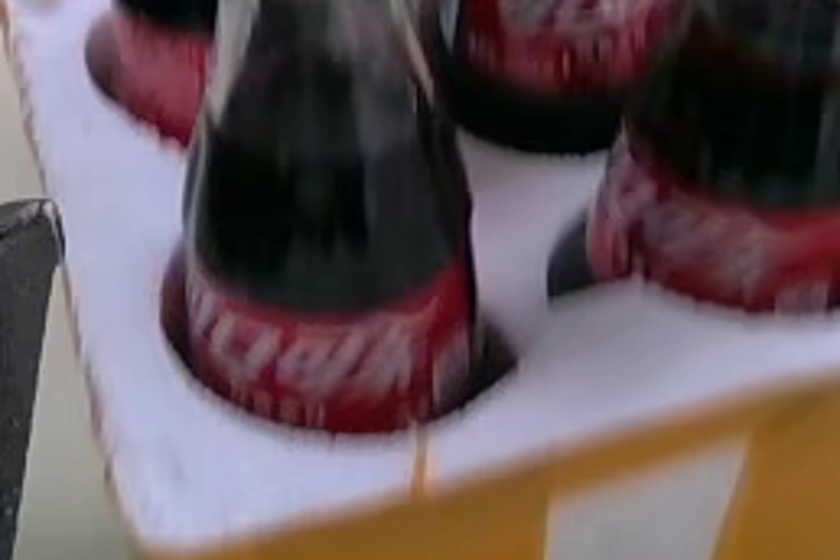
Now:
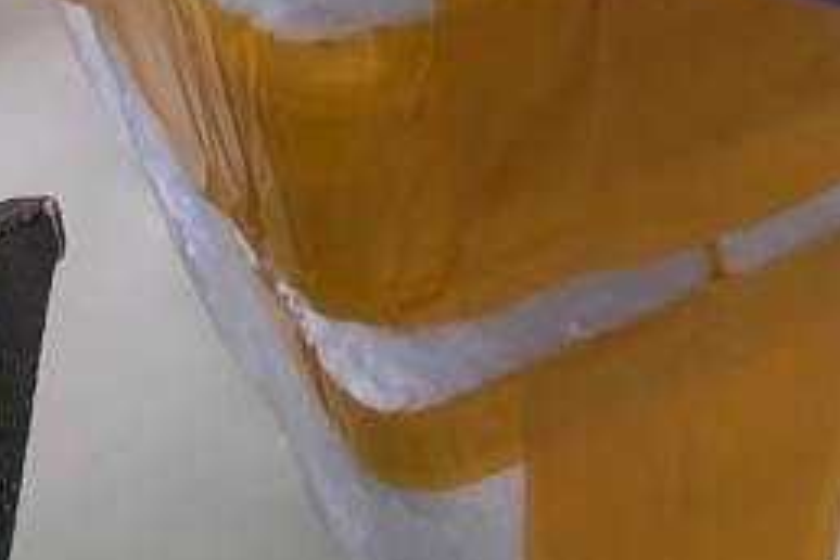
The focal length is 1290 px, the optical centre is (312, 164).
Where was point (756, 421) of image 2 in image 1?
out of view
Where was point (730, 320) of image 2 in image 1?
[426, 522]
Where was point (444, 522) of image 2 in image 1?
out of view
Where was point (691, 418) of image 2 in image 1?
out of view
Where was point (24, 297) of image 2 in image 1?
on the gripper
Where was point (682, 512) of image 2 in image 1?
out of view
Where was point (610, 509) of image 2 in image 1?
out of view
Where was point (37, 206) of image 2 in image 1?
on the gripper
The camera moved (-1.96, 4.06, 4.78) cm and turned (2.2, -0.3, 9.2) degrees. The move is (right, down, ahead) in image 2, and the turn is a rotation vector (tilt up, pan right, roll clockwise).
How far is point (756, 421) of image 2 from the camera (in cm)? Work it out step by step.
Same point in image 1: out of view, so can't triangulate
Depth by eye ≈ 16.1 cm
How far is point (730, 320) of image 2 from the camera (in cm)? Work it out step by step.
Same point in image 1: (426, 522)
Lens distortion: small
With the camera's turn undone = (426, 522) rotated by (-2.2, 0.3, -9.2) degrees = (495, 552)
Parallax in x = 495 − 730 = -235 px
Pixels from centre = 495 − 312 = 183 px
Depth = (focal length × move right − pixels from centre × move ahead) ÷ parallax = (1290 × (-1.96) − 183 × 4.78) ÷ (-235) = (-2528.4 − 874.74) ÷ (-235) = -3403.14 ÷ (-235) = 14.5 cm
